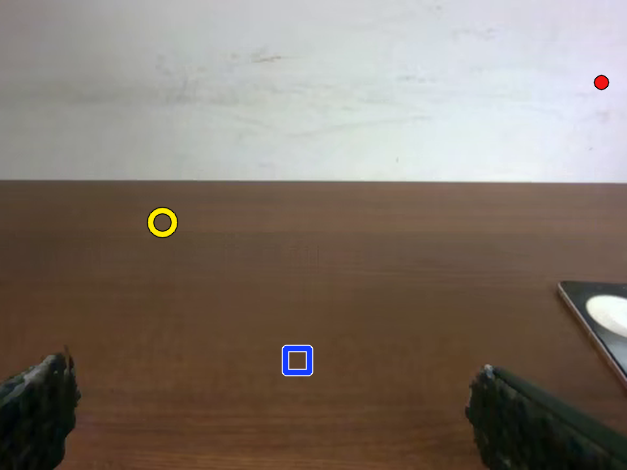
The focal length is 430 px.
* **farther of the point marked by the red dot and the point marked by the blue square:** The point marked by the red dot.
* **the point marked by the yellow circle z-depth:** 50.8 centimetres.
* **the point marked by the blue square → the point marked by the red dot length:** 53.3 centimetres.
